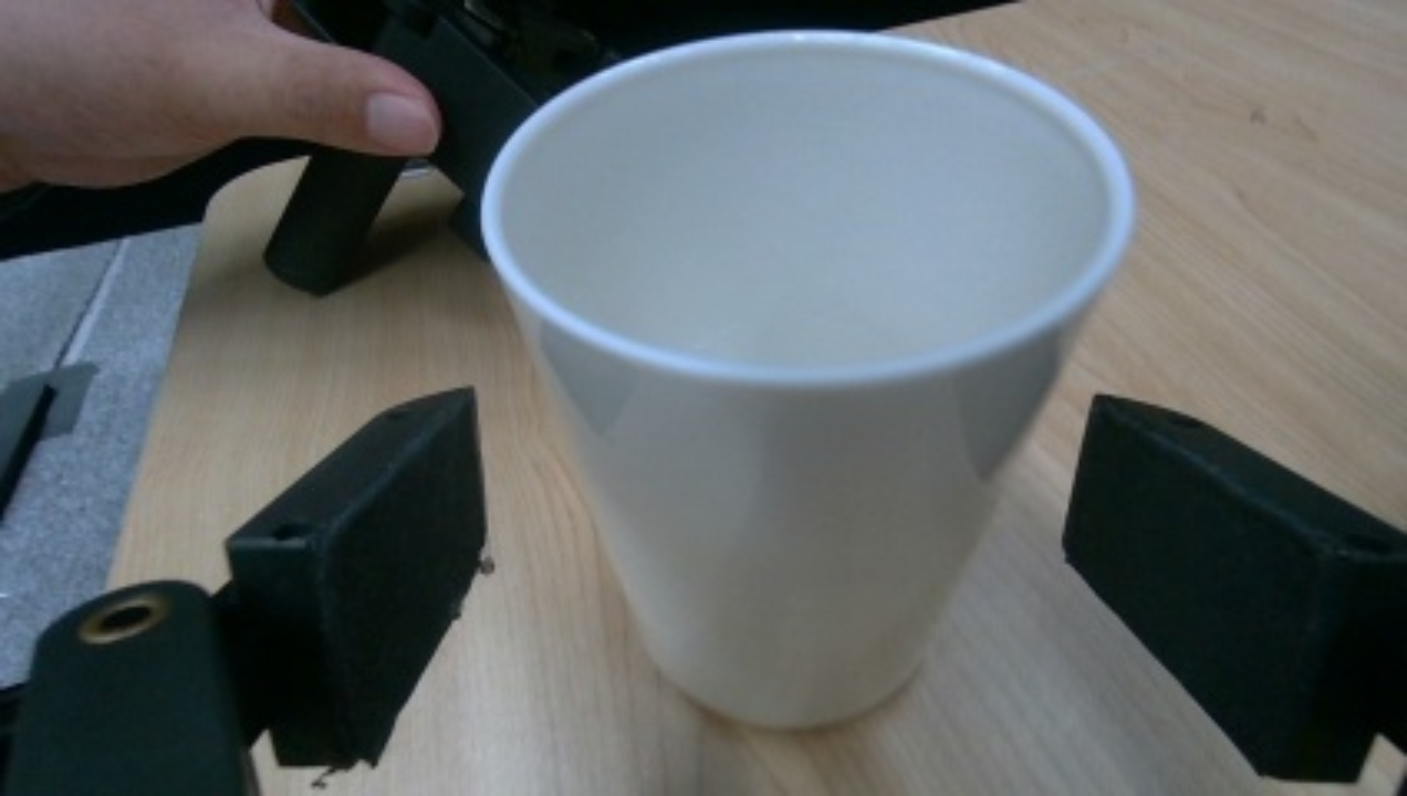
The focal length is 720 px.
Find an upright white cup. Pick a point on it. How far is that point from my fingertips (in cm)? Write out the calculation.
Where the fingertips would meet: at (759, 439), depth: about 11.2 cm
Upright white cup: at (808, 349), depth: about 14.0 cm
Forward = object depth - fingertip depth = 14.0 - 11.2 = 2.8 cm
Right of the fingertips: about 1.2 cm
Down from the fingertips: about -1.6 cm
Total distance = sqrt(forward^2 + right^2 + down^2) = sqrt(2.8^2 + 1.2^2 + (-1.6)^2) = 3.4 cm
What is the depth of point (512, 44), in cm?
21.6
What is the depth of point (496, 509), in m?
0.18
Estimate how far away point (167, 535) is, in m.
0.18
